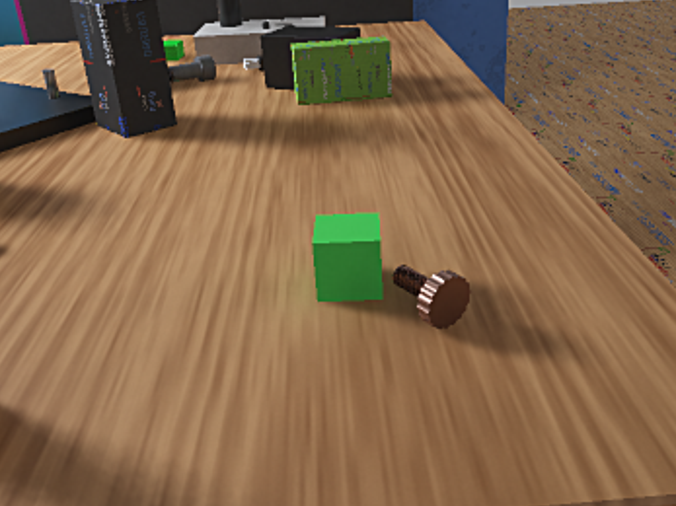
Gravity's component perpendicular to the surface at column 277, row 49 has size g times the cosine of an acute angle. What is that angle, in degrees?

about 90 degrees

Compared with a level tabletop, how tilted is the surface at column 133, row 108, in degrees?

about 90 degrees

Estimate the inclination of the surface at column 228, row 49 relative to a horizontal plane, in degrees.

about 90 degrees

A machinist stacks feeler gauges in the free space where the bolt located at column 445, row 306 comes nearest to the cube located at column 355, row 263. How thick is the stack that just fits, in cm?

about 0.5 cm

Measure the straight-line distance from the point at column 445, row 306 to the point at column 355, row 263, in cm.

about 4.6 cm

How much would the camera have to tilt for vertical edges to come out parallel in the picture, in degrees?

about 27 degrees

